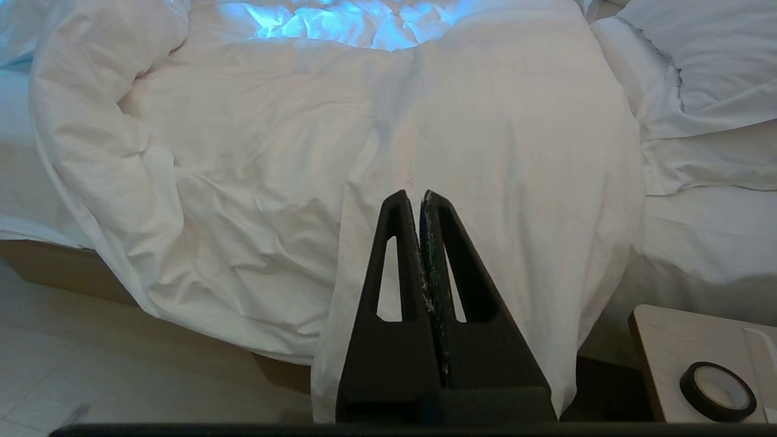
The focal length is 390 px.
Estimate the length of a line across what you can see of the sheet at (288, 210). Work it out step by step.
True size ≈ 74.1 cm
Endpoints: (71, 210), (641, 210)
Size in the image = 641 - 71 = 570 px
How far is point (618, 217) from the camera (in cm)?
47.8
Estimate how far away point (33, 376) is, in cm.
91.8
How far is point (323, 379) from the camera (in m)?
0.509
